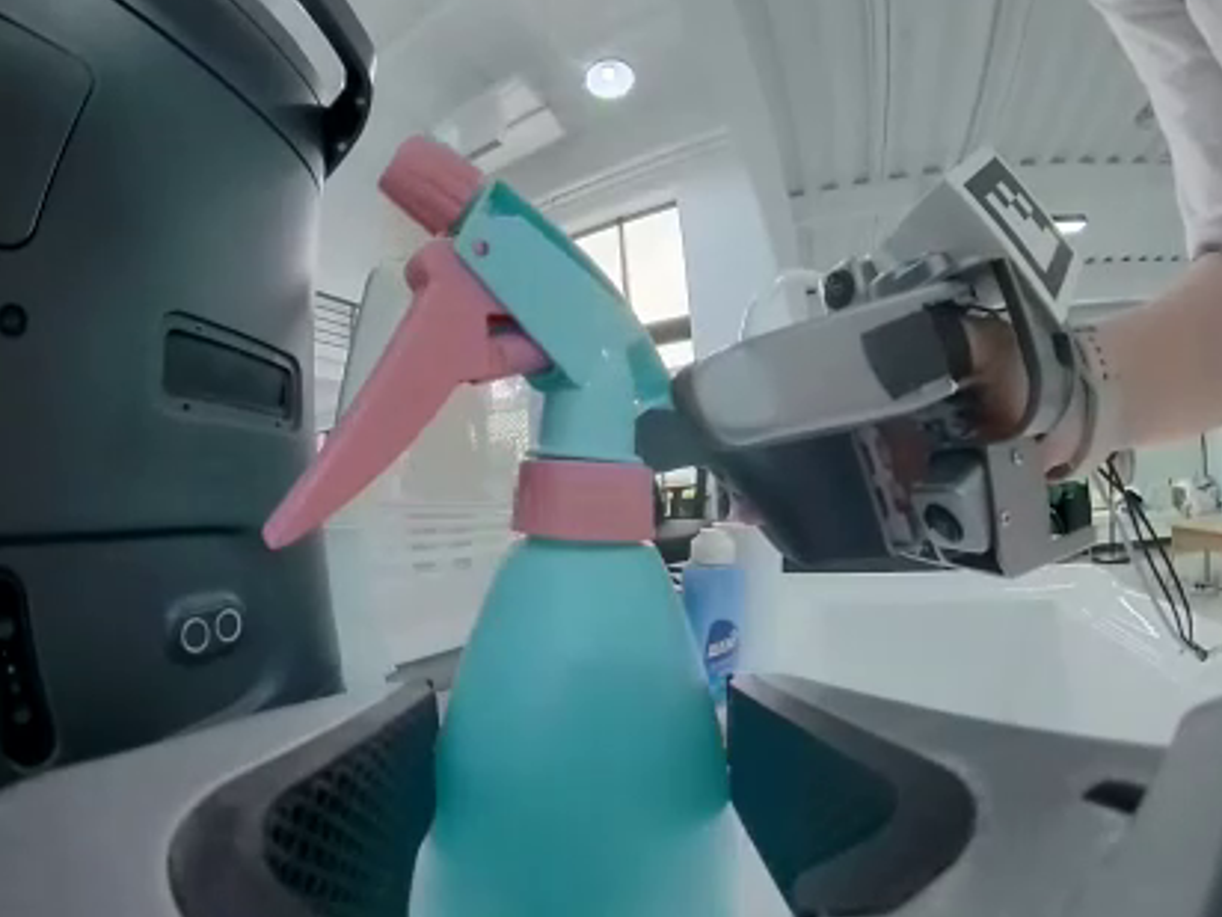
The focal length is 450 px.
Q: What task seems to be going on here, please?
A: Handling a spray bottle with grippers
Q: I'm about to grab the pink collar @ (582, 500). How wide is it in centimetres? Just the number.
A: 1.5
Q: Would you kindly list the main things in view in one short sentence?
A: In view are a teal and pink spray bottle, a blue bottle, gripper jaws, a second handheld device, a person's arm, a large dark object, a window and a ceiling light.
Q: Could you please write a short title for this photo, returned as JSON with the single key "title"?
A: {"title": "Gripper Holding a Spray Bottle"}
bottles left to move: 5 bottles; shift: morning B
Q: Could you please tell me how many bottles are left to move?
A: 5 bottles
